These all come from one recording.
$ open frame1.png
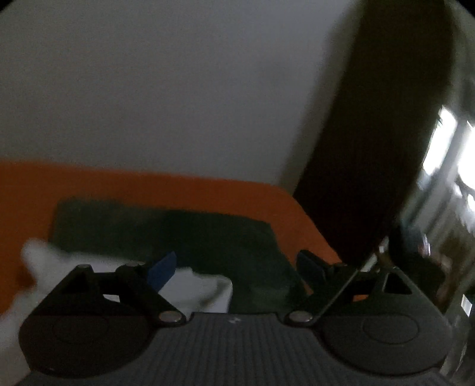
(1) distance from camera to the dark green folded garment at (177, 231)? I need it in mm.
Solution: Somewhere near 295 millimetres.
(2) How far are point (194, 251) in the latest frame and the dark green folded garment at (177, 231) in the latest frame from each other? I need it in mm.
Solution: About 38 millimetres apart.
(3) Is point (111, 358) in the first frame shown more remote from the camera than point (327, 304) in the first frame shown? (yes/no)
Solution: No.
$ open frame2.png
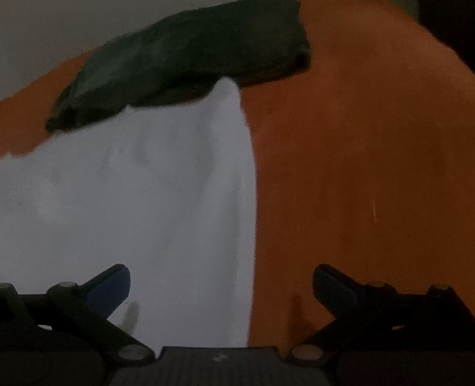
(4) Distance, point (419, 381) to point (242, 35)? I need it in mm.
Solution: Around 448 millimetres, point to point.
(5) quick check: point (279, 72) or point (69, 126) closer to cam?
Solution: Point (279, 72) is closer to the camera.
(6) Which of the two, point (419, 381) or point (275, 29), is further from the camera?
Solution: Point (275, 29), it's more distant.
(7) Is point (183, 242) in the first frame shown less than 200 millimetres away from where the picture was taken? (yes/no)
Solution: No.
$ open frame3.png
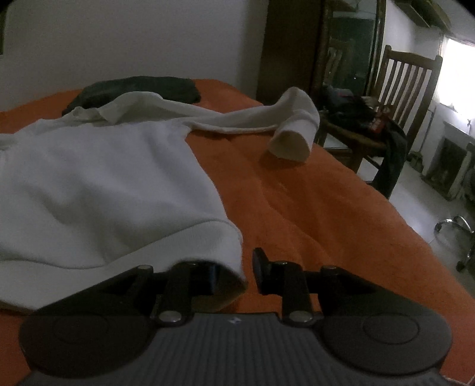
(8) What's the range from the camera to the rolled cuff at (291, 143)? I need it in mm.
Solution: Around 396 millimetres.
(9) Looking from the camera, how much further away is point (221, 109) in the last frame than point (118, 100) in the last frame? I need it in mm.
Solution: I'd say 184 millimetres.
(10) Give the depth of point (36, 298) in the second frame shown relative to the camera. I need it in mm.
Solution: I'd estimate 77 millimetres.
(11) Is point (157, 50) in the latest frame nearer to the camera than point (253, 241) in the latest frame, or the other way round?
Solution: Point (253, 241) in the latest frame, by the look of it.
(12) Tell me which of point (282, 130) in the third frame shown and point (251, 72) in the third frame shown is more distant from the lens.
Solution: I think point (251, 72) in the third frame shown.
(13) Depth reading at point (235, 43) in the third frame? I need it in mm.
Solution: Looks like 1172 millimetres.
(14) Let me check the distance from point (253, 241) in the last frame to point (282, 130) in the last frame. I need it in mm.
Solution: 223 millimetres
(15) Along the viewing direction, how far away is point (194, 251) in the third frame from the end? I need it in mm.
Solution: It's 280 millimetres away.
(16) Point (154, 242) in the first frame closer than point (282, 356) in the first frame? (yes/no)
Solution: No.
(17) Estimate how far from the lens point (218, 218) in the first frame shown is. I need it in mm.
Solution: Its depth is about 351 millimetres.
